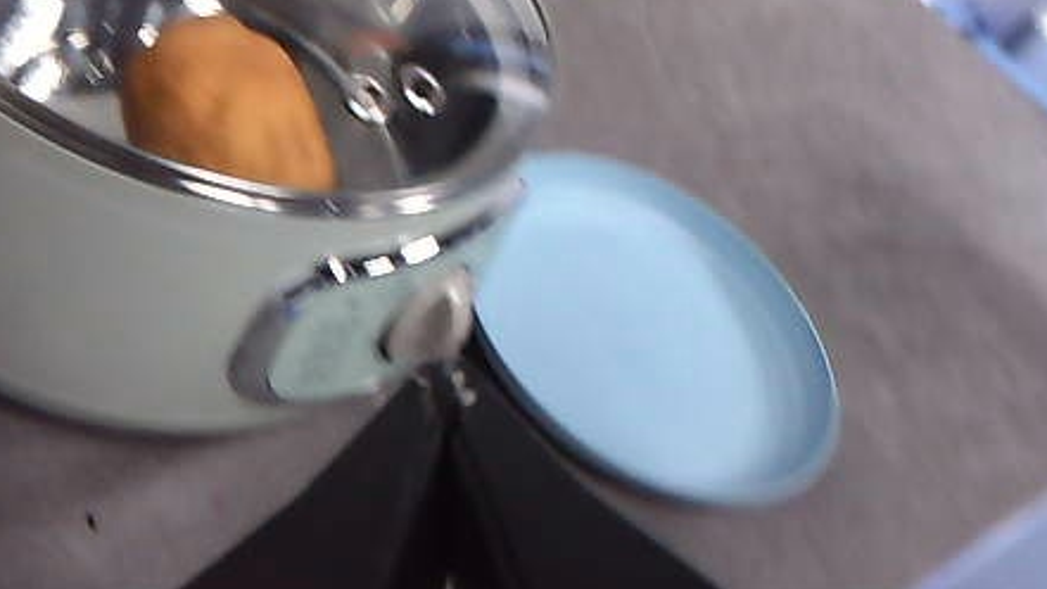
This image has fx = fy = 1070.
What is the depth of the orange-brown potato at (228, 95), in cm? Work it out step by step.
Physical size ≈ 7.2 cm
Opposite edges: (127, 68), (319, 120)
Size in pixels = sqrt((319 - 127)^2 + (120 - 68)^2) = 199 px
Depth = focal length * physical size / size in pixels = 1070 * 7.2 / 199 = 38.7 cm
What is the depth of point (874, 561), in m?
0.482
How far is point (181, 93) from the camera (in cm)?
36.4
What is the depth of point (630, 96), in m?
0.684
